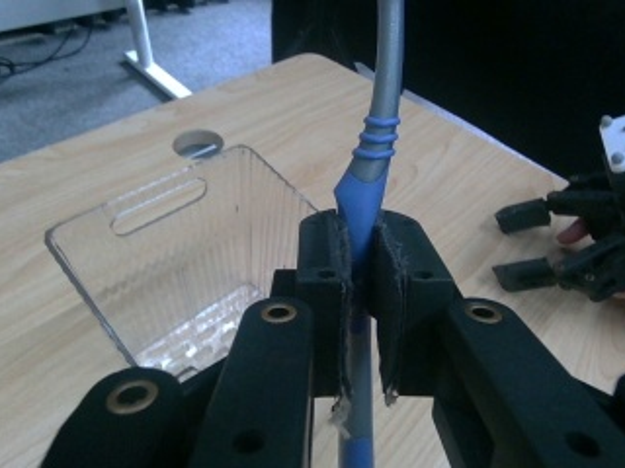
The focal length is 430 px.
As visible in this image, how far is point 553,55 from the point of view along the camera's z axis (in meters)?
1.05

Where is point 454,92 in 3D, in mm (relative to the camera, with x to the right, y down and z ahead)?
(430, -429, 1279)

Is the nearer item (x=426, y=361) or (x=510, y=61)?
(x=426, y=361)

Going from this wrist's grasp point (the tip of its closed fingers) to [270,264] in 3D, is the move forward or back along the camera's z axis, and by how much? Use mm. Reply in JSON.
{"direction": "forward", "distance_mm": 166}

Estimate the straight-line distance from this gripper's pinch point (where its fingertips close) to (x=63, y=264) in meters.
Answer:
0.13

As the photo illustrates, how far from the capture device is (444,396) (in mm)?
77

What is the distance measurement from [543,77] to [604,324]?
0.98 meters

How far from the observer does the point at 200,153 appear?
1.365ft

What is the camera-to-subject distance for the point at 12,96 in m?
1.46

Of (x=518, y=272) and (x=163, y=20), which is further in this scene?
(x=163, y=20)

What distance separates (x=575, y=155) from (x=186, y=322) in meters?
1.20

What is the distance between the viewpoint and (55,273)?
30.8 cm

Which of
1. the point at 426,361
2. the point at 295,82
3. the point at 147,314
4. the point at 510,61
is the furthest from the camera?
the point at 510,61

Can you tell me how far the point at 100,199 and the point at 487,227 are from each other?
34.0 centimetres

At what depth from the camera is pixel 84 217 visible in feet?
0.63

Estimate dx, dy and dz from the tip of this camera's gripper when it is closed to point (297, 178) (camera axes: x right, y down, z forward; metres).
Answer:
(-0.024, -0.060, 0.290)

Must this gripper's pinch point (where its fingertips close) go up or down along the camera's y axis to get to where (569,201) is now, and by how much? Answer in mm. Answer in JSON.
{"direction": "up", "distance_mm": 33}

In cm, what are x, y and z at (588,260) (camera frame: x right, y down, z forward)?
(18.7, 1.8, 28.3)

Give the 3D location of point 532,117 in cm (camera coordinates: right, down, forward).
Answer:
(60.9, -32.2, 116.4)

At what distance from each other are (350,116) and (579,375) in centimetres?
33.5

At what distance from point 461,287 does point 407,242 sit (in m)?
0.26

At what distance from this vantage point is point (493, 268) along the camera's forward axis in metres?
0.33

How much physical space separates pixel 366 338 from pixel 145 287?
17.4cm

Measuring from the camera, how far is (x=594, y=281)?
0.895ft

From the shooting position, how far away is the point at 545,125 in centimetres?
114.8

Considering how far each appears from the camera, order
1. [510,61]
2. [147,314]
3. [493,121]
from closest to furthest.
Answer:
[147,314]
[510,61]
[493,121]

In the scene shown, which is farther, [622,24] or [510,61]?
[510,61]
